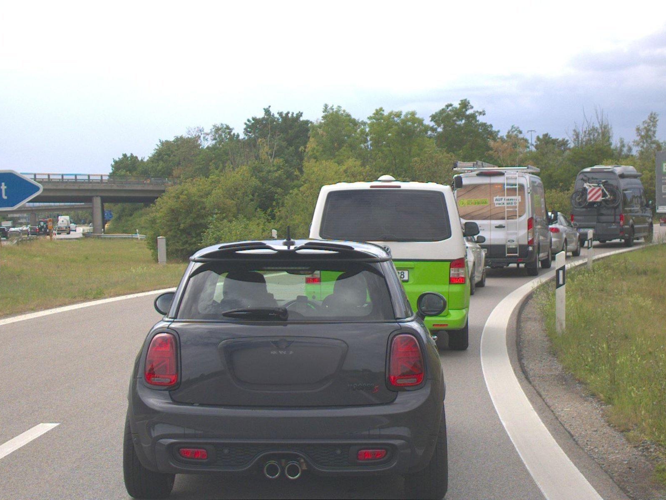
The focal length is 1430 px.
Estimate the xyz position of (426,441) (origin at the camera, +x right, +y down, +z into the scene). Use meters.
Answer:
(0.48, 0.96, 7.23)

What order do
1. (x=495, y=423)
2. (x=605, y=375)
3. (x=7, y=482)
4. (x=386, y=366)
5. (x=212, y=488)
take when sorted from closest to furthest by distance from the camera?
1. (x=386, y=366)
2. (x=212, y=488)
3. (x=7, y=482)
4. (x=495, y=423)
5. (x=605, y=375)

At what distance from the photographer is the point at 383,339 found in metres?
7.33

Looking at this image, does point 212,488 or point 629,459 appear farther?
point 629,459

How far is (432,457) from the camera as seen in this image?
725cm

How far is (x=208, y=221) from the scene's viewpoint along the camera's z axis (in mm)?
66956

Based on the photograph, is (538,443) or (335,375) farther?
(538,443)

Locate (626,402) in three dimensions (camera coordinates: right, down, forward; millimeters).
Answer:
(2448, 1258, 11927)

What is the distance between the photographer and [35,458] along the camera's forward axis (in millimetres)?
9179

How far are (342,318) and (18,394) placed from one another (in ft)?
19.6

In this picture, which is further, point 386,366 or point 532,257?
point 532,257

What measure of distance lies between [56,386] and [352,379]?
6.43 metres

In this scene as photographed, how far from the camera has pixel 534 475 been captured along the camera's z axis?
8538mm

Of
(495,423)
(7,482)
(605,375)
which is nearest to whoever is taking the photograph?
(7,482)

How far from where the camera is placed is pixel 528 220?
32902 millimetres

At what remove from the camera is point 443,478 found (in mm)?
7376

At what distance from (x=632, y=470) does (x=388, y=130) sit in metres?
69.8

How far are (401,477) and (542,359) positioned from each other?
920cm

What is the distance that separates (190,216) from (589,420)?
56.6 metres

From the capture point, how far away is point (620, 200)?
50.4 metres

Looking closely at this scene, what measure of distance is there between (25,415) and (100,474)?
2.83m

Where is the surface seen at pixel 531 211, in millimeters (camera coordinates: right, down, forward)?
(4571, -888, 32947)

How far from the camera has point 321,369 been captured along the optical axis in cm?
735
